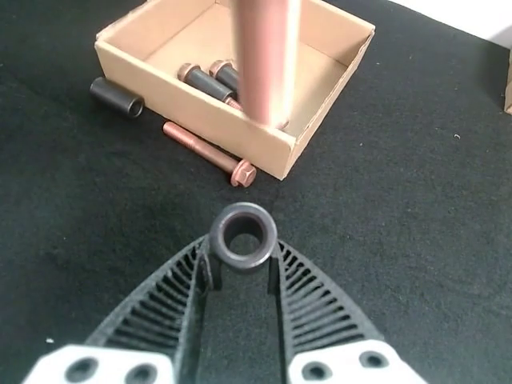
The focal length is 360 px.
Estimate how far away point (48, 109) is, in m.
0.26
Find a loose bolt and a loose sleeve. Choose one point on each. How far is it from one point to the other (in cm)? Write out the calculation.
Loose bolt: pixel (208, 150), depth ≈ 24.9 cm
Loose sleeve: pixel (116, 96), depth ≈ 25.5 cm
Difference across the image ≈ 7.6 cm
Depth difference = 25.5 - 24.9 = 0.6 cm
Distance = sqrt(difference across the image^2 + depth difference^2) = sqrt(7.6^2 + 0.6^2) = 7.6 cm
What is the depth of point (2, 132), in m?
0.24
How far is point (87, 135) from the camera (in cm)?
24.9
